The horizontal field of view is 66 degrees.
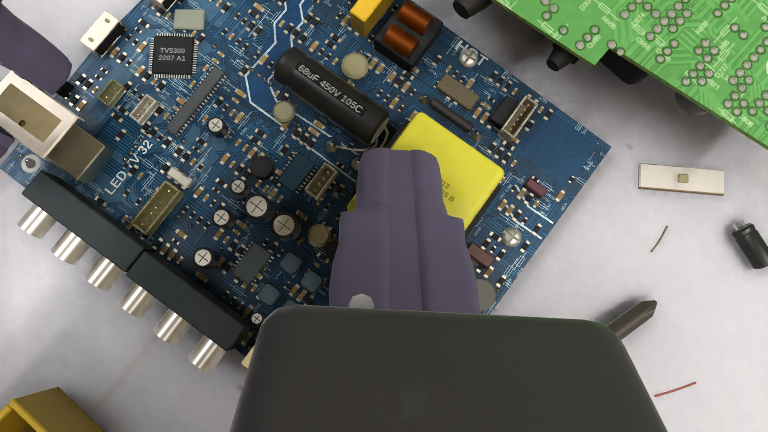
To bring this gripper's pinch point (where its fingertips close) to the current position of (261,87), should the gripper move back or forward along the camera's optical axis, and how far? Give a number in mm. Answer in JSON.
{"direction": "forward", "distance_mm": 25}

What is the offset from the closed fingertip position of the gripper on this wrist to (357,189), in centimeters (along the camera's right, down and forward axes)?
(-1.1, 0.5, -2.0)

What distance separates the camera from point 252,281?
0.184 m

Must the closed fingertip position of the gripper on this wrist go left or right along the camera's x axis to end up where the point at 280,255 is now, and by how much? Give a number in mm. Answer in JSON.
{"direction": "left", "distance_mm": 37}

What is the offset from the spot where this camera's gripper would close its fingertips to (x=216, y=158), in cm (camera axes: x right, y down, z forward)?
(-5.8, -0.7, 2.2)

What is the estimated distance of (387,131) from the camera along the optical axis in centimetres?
18.7

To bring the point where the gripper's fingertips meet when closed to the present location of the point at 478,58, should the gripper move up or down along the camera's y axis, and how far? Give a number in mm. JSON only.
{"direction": "up", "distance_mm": 41}

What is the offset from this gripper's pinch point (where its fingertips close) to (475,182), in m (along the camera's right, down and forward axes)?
(0.023, 0.002, 0.006)

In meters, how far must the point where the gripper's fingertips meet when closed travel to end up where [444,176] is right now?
0.015

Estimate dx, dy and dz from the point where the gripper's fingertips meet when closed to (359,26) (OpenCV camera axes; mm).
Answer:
(-12, -50, 23)

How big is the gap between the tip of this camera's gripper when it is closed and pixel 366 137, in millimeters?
21

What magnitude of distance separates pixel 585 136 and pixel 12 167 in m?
0.186

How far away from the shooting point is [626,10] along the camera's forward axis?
0.169 metres

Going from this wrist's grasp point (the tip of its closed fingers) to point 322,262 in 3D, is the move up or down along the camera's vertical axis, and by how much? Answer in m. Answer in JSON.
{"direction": "down", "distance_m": 0.026}

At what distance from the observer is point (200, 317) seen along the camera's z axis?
0.565ft

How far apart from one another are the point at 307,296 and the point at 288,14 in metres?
0.094

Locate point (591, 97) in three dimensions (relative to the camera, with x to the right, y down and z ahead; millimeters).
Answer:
(72, -41, 203)

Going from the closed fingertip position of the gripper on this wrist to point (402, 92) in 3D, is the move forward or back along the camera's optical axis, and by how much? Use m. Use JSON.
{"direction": "forward", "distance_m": 0.026}

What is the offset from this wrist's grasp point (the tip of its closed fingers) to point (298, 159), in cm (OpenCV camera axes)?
(-3.1, -0.7, 2.0)

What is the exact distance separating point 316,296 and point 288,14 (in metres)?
0.094
